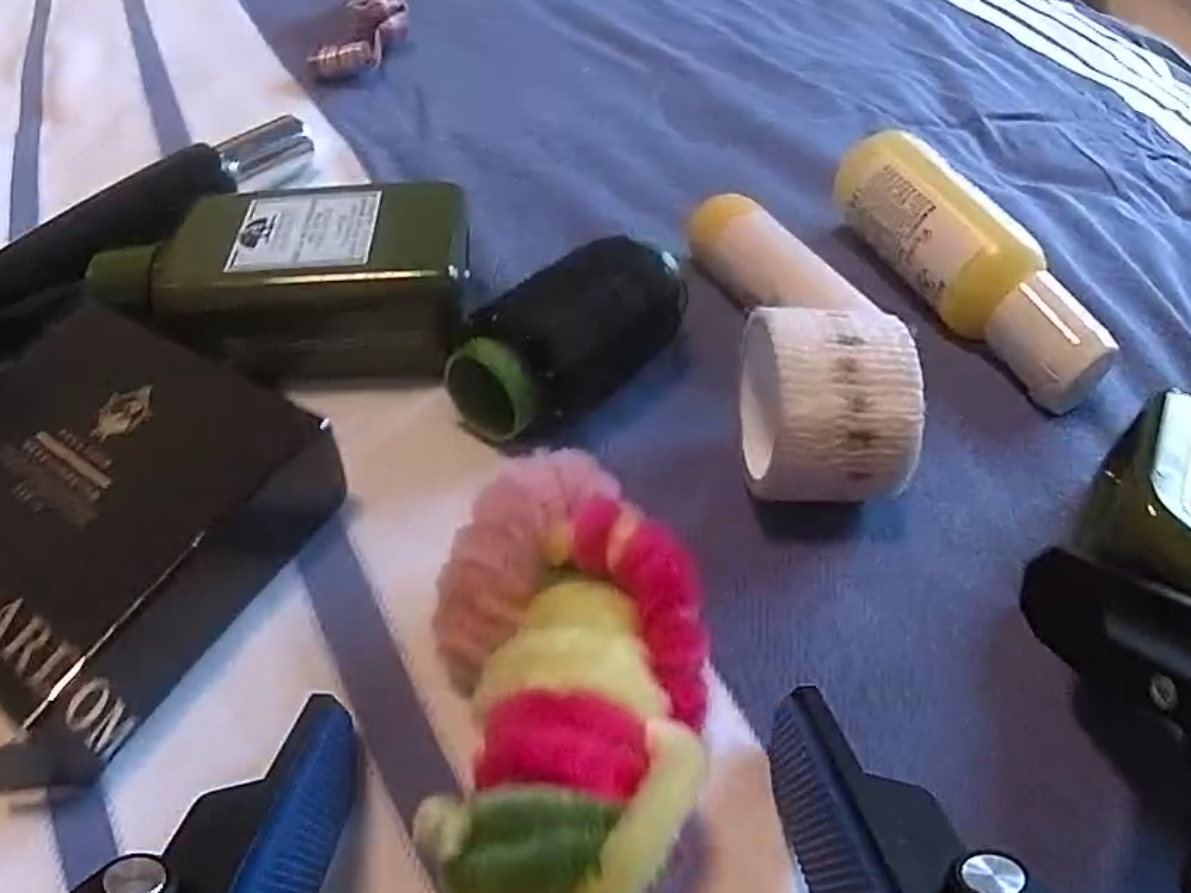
The side of the image the long black case located at [51, 277] must move toward to reach the pink scrap is the right.
Sliding the white tube over to the white tape roll would move it in the image in this vertical direction: down.
The horizontal direction the pink scrap must move in the image to reach the white tube is right.
Vertical direction in the photo, the pink scrap to the black spool: down.
direction to move the black spool to reach the yellow bottle, left or right: right
The yellow bottle sits, compared with the black box located at [93, 516], to the right in the photo.
In this photo, the way the white tape roll must go, left or right, to reach the black box located at [93, 516] is left.
